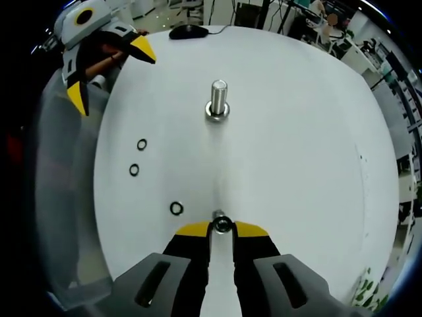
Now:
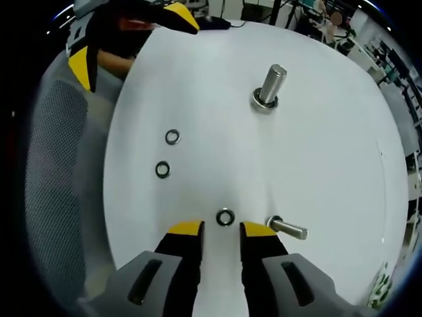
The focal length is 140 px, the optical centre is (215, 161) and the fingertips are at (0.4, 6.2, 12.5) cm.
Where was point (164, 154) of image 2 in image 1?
[136, 158]
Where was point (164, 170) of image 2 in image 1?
[135, 170]
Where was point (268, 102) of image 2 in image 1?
[218, 113]
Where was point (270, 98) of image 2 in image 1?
[219, 109]
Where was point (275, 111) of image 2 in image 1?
[228, 119]
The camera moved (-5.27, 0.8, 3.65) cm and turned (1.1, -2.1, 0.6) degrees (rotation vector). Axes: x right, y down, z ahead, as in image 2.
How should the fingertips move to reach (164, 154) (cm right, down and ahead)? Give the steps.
Same point in image 1: (136, 158)
Lens distortion: too large to triangulate
Depth by eye ≈ 15.2 cm
Right of the camera ≈ -5.8 cm
Down from the camera ≈ -0.8 cm
Offset = (right, down, depth) − fingertips = (-5.8, -0.8, 15.2) − (0.4, 6.2, 12.5) = (-6.2, -7.0, 2.7) cm
Is that point where the fingertips would close? no
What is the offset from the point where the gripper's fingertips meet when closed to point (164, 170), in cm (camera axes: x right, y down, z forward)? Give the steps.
Same point in image 1: (135, 170)
Lens distortion: too large to triangulate
Depth by eye ≈ 14.7 cm
Right of the camera ≈ -5.6 cm
Down from the camera ≈ 1.0 cm
Offset = (right, down, depth) − fingertips = (-5.6, 1.0, 14.7) − (0.4, 6.2, 12.5) = (-6.0, -5.2, 2.2) cm
Is that point where the fingertips would close? no
